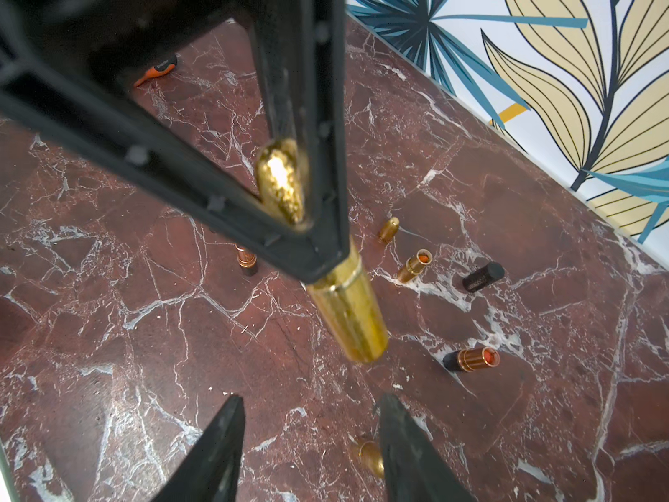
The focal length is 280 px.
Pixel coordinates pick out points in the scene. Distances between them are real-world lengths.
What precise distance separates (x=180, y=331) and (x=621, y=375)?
50.1 centimetres

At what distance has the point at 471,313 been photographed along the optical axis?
35.5 cm

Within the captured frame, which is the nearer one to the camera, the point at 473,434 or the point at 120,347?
the point at 120,347

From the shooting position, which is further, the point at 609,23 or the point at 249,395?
the point at 609,23

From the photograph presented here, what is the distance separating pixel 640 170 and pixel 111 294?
0.69 metres

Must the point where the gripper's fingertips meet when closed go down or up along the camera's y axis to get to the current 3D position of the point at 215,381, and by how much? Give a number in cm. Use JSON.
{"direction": "down", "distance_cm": 7.3}

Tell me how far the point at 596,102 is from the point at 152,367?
0.64 m

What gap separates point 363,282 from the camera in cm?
8.9

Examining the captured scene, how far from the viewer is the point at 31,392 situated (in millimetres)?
242

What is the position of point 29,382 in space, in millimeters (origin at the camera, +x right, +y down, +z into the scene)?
(-291, 118, 244)

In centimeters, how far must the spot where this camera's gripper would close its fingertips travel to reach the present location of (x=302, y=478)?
21.9

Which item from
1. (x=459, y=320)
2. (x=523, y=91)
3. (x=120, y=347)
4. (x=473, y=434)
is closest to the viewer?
(x=120, y=347)

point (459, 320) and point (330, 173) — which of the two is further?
point (459, 320)

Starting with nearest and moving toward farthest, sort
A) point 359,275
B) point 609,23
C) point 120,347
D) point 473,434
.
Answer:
point 359,275, point 120,347, point 473,434, point 609,23

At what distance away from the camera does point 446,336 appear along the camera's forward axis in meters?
0.34

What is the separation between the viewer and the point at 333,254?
0.07 metres

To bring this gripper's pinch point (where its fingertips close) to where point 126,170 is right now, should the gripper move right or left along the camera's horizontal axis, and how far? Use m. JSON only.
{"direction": "left", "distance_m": 0.025}

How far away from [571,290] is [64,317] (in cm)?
59.8

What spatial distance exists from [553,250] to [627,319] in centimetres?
10.8

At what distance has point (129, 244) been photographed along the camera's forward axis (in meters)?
0.31

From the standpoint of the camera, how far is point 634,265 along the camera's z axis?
42.5cm

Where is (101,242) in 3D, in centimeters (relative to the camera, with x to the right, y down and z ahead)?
(-27.4, -1.0, 30.7)

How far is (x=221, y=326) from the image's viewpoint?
0.971 ft

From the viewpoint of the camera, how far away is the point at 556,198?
0.45 m

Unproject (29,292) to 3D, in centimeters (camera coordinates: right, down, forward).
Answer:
(-32.7, 4.1, 27.3)

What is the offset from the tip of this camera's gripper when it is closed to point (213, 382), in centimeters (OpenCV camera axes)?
(-11.4, 7.4, 17.8)

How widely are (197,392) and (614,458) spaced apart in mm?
429
